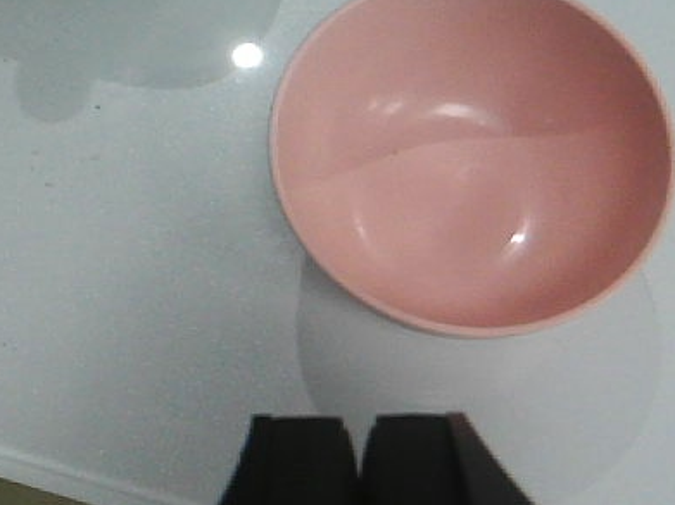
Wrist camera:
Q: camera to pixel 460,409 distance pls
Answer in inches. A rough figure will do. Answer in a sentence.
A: Relative to the camera, pixel 460,409 sits at a depth of 12 inches.
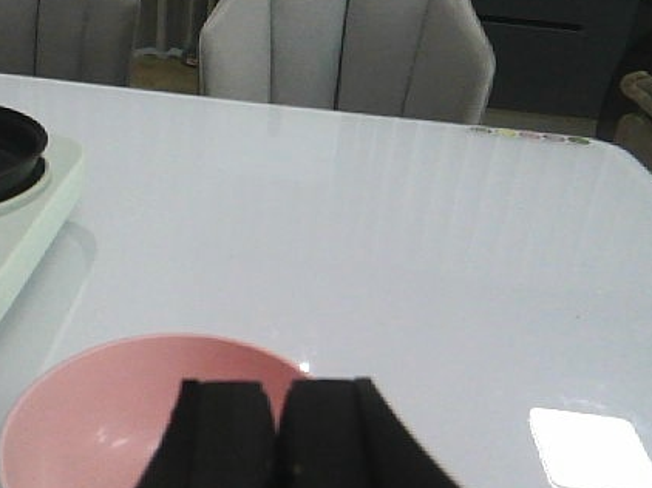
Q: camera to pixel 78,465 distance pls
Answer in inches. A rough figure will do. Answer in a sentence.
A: Relative to the camera, pixel 78,465 sits at a depth of 13 inches.
